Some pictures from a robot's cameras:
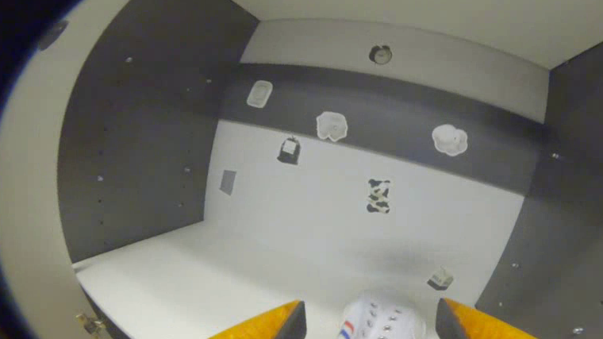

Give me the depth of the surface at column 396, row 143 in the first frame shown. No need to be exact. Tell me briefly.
It's about 13 inches away.
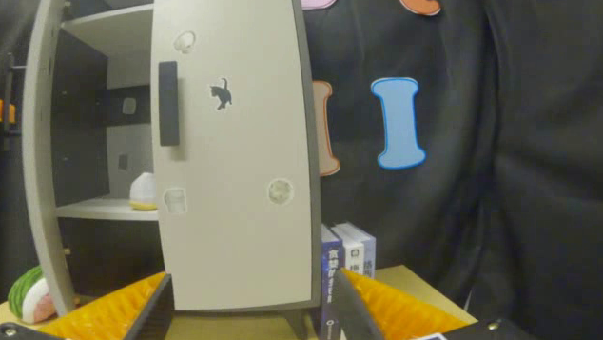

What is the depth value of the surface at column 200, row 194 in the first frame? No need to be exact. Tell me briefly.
I'd estimate 18 inches.
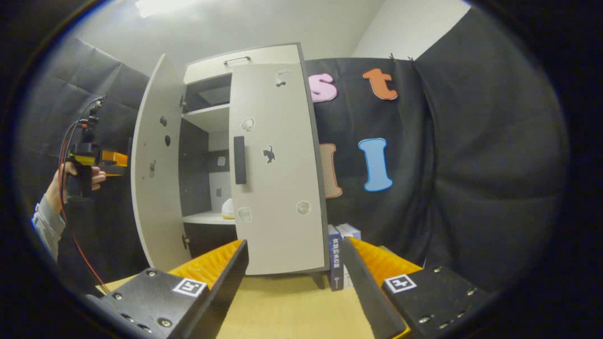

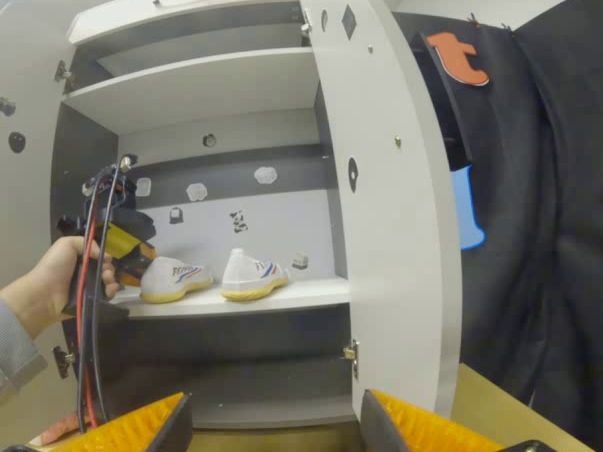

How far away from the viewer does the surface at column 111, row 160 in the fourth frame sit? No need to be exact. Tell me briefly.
I'd estimate 27 inches.
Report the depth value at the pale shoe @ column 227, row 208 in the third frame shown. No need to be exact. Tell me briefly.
I'd say 23 inches.
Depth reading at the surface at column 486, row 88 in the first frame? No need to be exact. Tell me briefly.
The camera is 11 inches from the surface at column 486, row 88 in the first frame.
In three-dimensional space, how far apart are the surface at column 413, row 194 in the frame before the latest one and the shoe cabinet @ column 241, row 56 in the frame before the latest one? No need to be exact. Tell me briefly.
Somewhere around 49 inches.
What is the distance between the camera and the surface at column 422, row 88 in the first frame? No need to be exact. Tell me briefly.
Roughly 12 inches.
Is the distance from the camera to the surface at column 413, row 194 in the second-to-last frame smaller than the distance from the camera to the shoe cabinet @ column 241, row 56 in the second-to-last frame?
no
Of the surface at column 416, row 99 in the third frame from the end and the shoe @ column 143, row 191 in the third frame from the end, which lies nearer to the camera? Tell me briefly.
It's the shoe @ column 143, row 191 in the third frame from the end.
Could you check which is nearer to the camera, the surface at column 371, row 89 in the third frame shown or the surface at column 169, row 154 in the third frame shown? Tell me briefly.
Closer: the surface at column 169, row 154 in the third frame shown
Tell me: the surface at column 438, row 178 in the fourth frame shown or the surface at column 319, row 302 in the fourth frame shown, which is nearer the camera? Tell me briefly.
Pretty sure it's the surface at column 438, row 178 in the fourth frame shown.
